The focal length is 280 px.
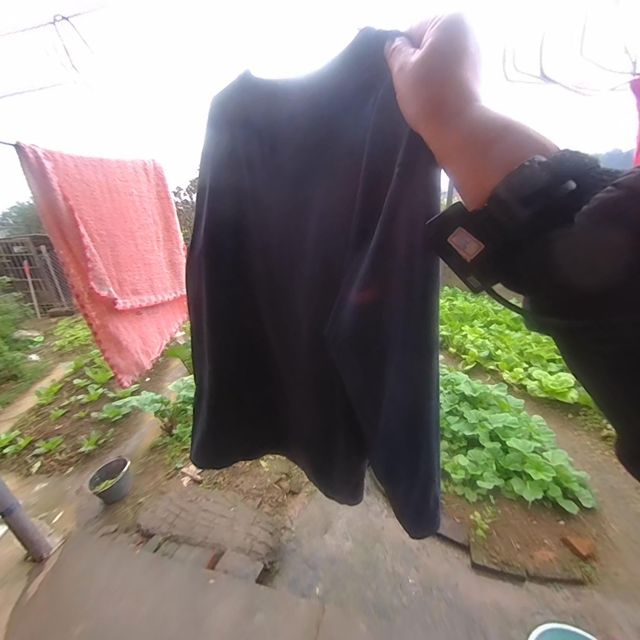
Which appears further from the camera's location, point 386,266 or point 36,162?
point 36,162

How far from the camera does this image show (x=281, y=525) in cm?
189.4

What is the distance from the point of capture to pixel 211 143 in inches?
18.36

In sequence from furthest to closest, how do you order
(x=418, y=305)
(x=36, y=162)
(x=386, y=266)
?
(x=36, y=162) → (x=418, y=305) → (x=386, y=266)

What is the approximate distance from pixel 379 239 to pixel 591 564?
7.687 feet

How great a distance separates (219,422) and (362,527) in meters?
1.717

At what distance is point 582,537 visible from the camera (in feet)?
5.305

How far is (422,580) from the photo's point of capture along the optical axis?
1.568 meters

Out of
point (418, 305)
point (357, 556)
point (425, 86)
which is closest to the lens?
point (425, 86)

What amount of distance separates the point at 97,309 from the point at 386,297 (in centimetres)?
53.8

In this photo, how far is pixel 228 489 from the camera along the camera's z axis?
6.637 ft

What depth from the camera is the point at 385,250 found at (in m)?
0.301

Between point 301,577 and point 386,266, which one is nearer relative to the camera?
point 386,266

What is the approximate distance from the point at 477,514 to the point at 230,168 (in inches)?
87.86

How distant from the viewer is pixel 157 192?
0.663 meters

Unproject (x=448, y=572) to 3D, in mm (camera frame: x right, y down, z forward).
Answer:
(733, 1442, 1626)

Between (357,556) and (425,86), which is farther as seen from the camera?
(357,556)

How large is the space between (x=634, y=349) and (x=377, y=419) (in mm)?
277

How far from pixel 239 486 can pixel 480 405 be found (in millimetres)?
2029

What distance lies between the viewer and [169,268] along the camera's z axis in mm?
696

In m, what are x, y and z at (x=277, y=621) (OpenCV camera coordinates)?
(-0.184, 1.297, 1.224)

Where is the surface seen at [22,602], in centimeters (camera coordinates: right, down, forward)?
(-145.6, 137.9, 139.1)

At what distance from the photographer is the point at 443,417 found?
92.68 inches
